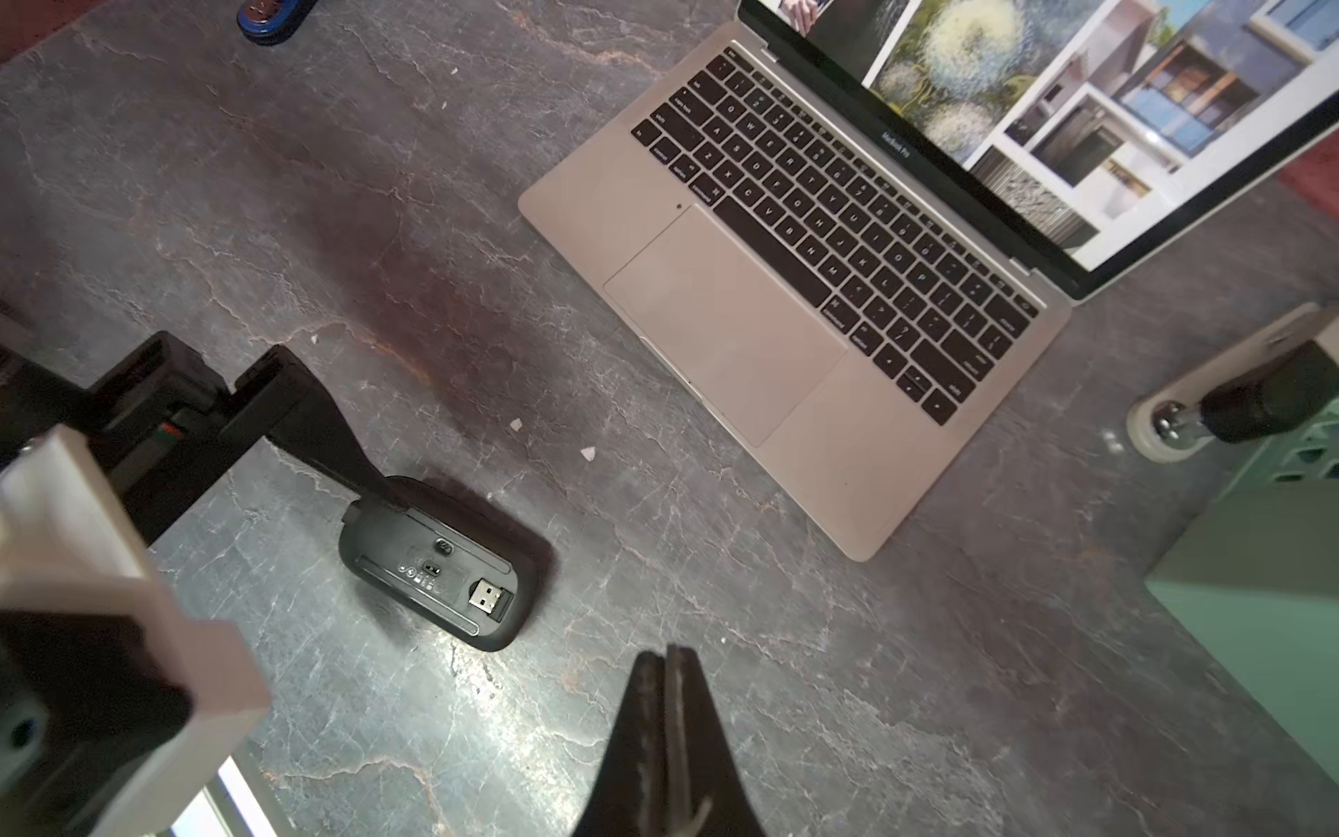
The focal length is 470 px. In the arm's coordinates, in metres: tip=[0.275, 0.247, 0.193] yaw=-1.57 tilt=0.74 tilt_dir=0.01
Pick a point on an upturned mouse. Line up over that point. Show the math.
Upturned mouse: at (429, 557)
Where the gripper would land: (665, 676)
Offset right in the image: about -0.126 m
Offset up in the image: about 0.020 m
Image right, in the arm's axes = (cos(yaw), sin(yaw)) = (cos(-1.57), sin(-1.57)) = (0.001, -1.000)
Image up, in the arm's axes = (-sin(yaw), cos(yaw)) = (1.000, 0.001)
Move = offset right * image right + offset up * image up = -0.126 * (0.001, -1.000) + 0.020 * (1.000, 0.001) = (0.020, 0.126) m
New position = tip + move = (0.275, 0.247) + (0.020, 0.126) = (0.295, 0.373) m
Length of the move = sqrt(0.020^2 + 0.126^2) = 0.128 m
Lined up to begin with (within 0.02 m)? 0.128 >= 0.02, so no
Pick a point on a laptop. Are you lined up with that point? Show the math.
Laptop: at (731, 319)
Where the gripper would land: (665, 676)
Offset right in the image: about 0.041 m
Offset up in the image: about 0.157 m
Image right, in the arm's axes = (cos(yaw), sin(yaw)) = (cos(-1.57), sin(-1.57)) = (0.001, -1.000)
Image up, in the arm's axes = (-sin(yaw), cos(yaw)) = (1.000, 0.001)
Move = offset right * image right + offset up * image up = 0.041 * (0.001, -1.000) + 0.157 * (1.000, 0.001) = (0.157, -0.041) m
New position = tip + move = (0.275, 0.247) + (0.157, -0.041) = (0.432, 0.206) m
Length of the move = sqrt(0.157^2 + (-0.041)^2) = 0.162 m
Lined up (within 0.02 m)? 0.162 >= 0.02, so no
